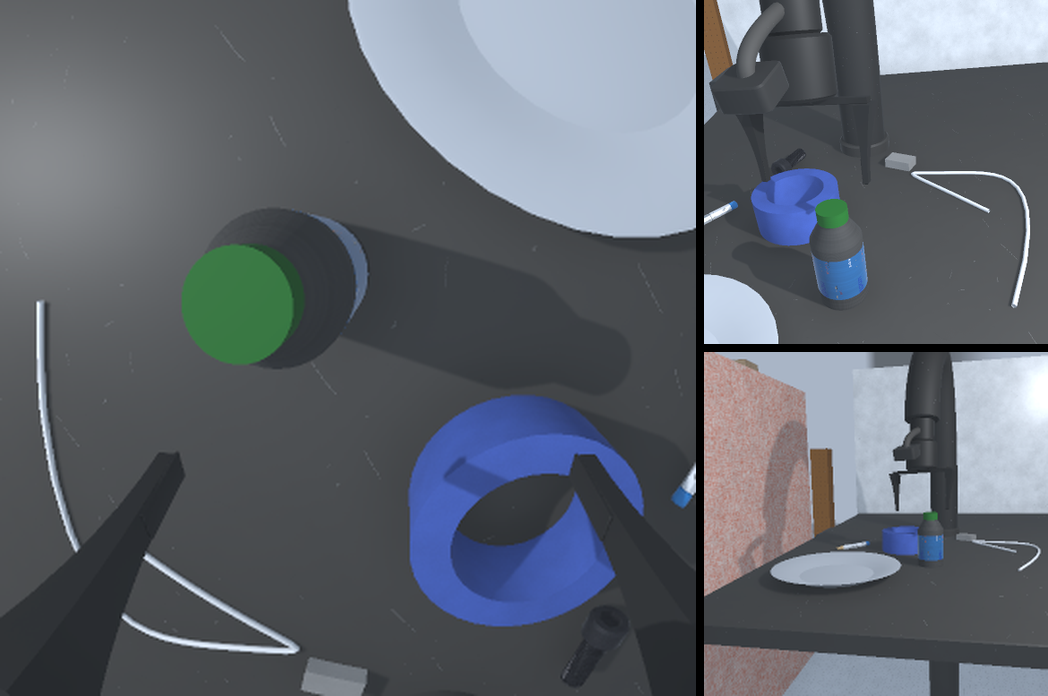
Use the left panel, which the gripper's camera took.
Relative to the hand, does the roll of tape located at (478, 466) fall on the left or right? right
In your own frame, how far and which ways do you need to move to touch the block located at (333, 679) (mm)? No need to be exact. 31 millimetres to the left, 242 millimetres down, 53 millimetres forward
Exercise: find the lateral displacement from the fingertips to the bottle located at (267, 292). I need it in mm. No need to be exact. 26 millimetres to the left
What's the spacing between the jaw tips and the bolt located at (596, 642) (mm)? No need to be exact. approximately 239 millimetres
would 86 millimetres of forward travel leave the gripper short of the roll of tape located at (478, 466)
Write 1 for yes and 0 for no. 0
